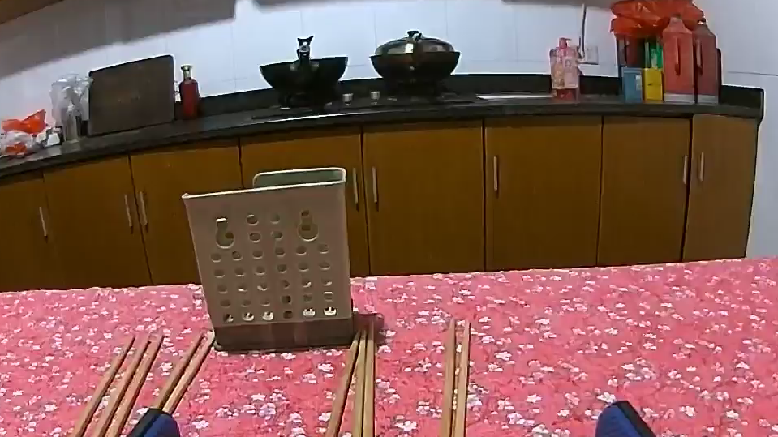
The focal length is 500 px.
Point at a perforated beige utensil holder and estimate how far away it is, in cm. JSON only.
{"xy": [270, 242], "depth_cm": 39.2}
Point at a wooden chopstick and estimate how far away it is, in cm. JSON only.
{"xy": [451, 338], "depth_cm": 42.5}
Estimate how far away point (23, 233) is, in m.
1.472
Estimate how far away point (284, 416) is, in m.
0.333
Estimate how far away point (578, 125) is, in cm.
149.0
